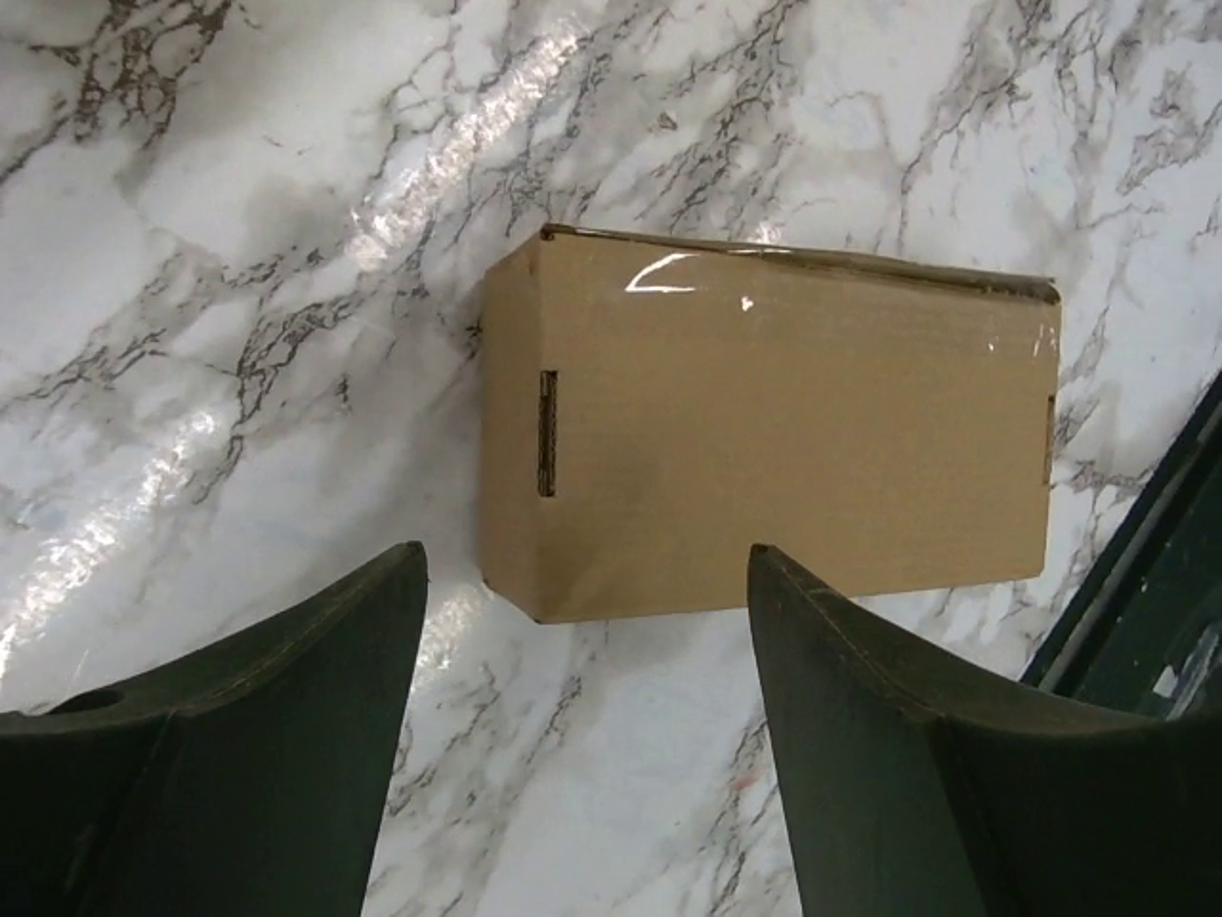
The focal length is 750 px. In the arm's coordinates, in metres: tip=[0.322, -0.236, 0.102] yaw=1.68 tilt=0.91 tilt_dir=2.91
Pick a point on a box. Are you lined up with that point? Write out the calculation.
Box: pixel (697, 402)
Spot straight below the gripper: (533, 540)
Error right in the picture: about 0.043 m
Error up in the picture: about 0.034 m
Picture right, in the arm's axes = (cos(yaw), sin(yaw)) = (cos(1.68), sin(1.68)) = (-0.109, 0.994)
Picture up, in the arm's axes = (-sin(yaw), cos(yaw)) = (-0.994, -0.109)
Move = error right * picture right + error up * picture up = 0.043 * (-0.109, 0.994) + 0.034 * (-0.994, -0.109) = (-0.038, 0.039) m
New position = tip + move = (0.322, -0.236) + (-0.038, 0.039) = (0.284, -0.197) m
Length of the move = sqrt((-0.038)^2 + 0.039^2) = 0.054 m
Lined up (within 0.02 m)? 0.054 >= 0.02, so no
